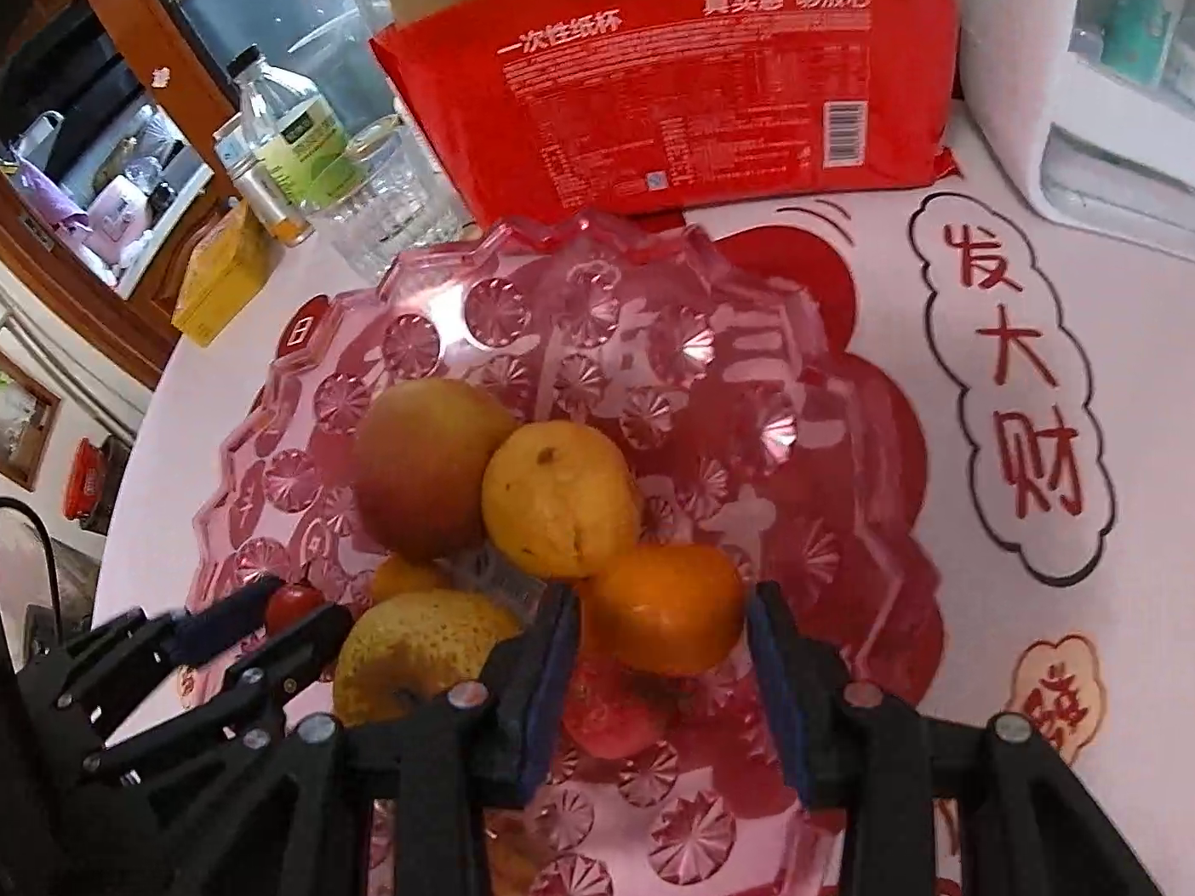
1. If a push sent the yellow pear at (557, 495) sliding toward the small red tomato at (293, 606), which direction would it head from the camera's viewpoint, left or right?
Left
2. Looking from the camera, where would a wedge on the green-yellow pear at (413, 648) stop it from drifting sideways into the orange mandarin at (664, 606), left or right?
Right
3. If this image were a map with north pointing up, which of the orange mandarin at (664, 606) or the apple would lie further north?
The apple
